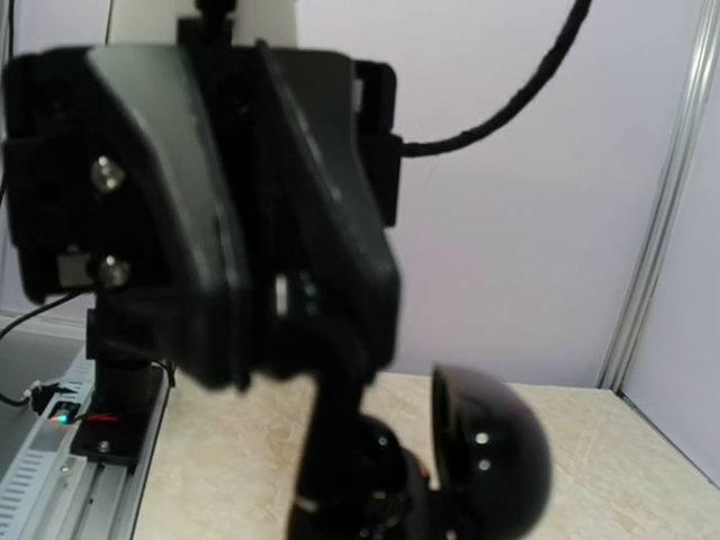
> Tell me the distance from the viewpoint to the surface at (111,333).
11.7 cm
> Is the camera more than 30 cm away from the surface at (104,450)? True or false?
true
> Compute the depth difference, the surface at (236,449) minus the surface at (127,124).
50.5 cm
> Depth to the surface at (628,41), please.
79.5 cm
